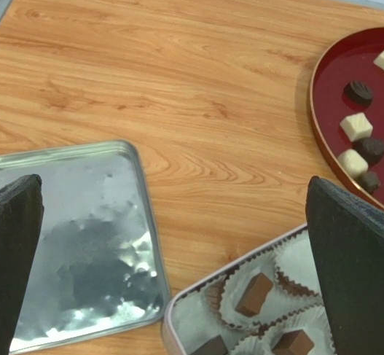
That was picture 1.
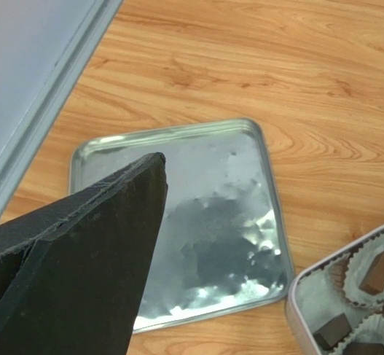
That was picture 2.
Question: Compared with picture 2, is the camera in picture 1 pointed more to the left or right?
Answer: Right

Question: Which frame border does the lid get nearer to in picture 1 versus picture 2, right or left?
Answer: Left

